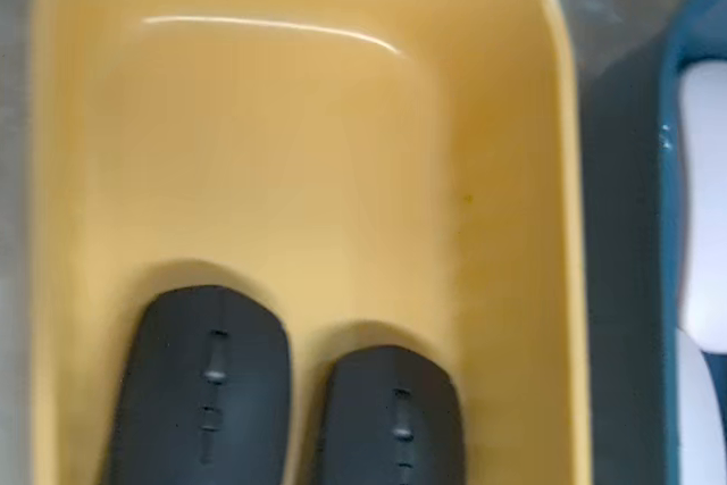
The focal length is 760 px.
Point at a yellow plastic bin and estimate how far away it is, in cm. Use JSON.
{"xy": [308, 89], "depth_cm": 27.8}
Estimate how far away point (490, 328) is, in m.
0.273
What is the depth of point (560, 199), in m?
0.238
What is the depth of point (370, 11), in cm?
27.5
